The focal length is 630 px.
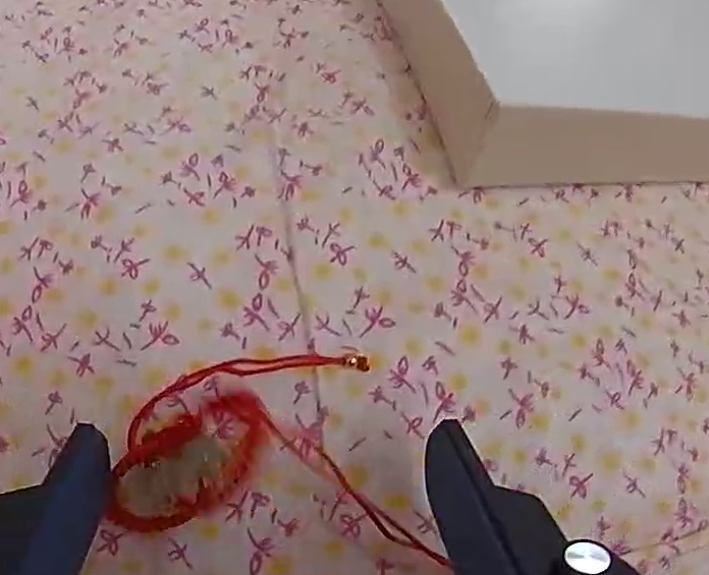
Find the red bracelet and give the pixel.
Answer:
[191, 471]

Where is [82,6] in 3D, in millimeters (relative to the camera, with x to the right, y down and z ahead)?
(-98, -105, 200)

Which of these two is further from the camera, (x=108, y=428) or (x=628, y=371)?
(x=628, y=371)

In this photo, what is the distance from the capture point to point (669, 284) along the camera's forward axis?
178 millimetres

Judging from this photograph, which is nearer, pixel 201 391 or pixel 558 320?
pixel 201 391

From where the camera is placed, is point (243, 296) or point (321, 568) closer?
point (321, 568)

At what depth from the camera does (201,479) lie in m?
0.126

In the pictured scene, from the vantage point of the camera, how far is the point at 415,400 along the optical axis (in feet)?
0.476

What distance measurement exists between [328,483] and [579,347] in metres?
0.076

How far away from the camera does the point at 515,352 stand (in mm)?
156

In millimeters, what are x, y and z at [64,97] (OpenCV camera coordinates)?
(-89, -60, 175)

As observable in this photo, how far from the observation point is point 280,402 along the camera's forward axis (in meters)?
0.139

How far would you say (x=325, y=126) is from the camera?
0.602 feet

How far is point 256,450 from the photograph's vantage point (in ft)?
0.435

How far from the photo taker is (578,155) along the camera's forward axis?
174mm

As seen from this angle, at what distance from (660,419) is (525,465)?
0.045m

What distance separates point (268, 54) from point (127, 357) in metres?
0.114

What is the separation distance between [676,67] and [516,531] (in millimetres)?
239
